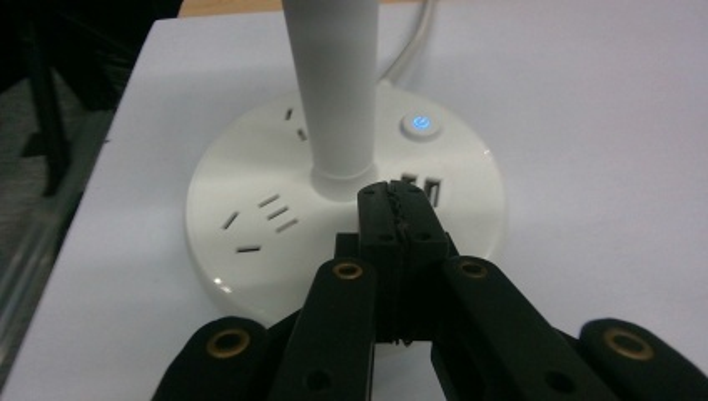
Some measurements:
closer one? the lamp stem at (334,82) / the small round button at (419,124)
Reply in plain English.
Between the small round button at (419,124) and the lamp stem at (334,82), the nearer to the camera turns out to be the lamp stem.
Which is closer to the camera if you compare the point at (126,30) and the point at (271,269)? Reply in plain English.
Weighing the point at (126,30) against the point at (271,269) for camera distance, the nearer is the point at (271,269).
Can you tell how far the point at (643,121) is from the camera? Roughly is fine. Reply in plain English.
In camera coordinates, the point at (643,121) has a depth of 8 in.
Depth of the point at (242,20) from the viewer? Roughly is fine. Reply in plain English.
The distance from the camera to the point at (242,20) is 10 in.
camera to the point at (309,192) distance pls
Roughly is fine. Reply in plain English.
The point at (309,192) lies at roughly 5 in from the camera.
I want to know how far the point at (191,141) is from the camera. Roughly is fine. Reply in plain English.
The range from the camera to the point at (191,141) is 8 in.
